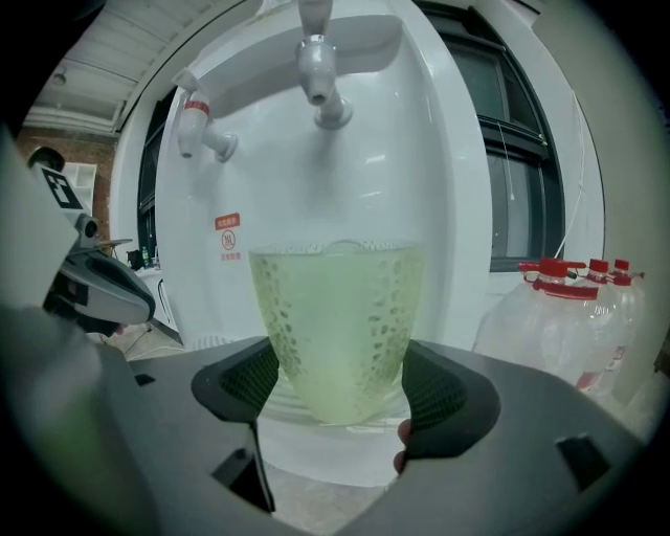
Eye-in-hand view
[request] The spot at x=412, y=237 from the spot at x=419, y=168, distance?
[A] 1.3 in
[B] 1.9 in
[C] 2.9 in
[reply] B
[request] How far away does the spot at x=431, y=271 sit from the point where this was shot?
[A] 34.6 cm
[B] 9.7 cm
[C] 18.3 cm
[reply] B
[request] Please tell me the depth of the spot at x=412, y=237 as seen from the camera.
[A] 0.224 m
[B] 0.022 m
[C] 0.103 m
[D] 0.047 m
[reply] C
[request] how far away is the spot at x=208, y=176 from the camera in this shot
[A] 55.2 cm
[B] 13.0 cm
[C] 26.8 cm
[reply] B
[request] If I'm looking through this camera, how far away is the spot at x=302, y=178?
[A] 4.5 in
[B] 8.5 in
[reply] A
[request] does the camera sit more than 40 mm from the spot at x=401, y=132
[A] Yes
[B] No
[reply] A
